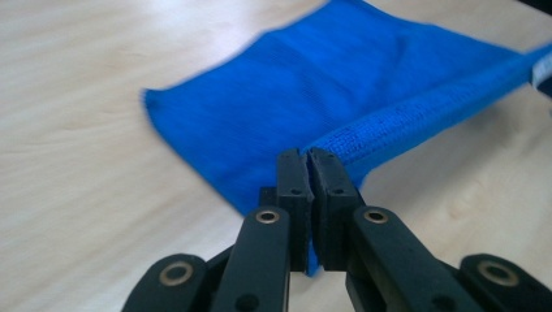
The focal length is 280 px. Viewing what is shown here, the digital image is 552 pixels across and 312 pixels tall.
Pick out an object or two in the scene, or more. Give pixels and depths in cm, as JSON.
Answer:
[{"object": "cloth", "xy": [306, 103], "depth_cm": 24.7}]

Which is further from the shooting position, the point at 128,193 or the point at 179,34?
the point at 179,34

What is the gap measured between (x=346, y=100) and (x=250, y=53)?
10.5cm

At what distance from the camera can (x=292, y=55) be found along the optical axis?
0.283 metres

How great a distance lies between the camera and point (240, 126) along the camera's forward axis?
0.225m

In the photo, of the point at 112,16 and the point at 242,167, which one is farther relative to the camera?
the point at 112,16

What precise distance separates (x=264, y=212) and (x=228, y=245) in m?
0.109

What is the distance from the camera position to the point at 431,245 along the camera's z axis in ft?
0.610

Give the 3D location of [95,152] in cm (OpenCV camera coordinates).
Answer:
(-13.0, -0.2, 20.2)

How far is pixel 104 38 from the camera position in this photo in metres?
0.276

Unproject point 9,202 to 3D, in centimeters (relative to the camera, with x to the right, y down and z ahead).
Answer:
(-16.7, 2.9, 17.6)

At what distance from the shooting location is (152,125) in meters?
0.220

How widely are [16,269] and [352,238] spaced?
0.188 m

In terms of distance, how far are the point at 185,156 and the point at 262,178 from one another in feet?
0.192

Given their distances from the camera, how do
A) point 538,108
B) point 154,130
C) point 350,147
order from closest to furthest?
point 350,147 → point 154,130 → point 538,108

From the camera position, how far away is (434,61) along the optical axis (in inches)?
11.70

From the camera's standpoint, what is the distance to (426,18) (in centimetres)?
35.9

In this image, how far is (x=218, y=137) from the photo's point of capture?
0.714 feet
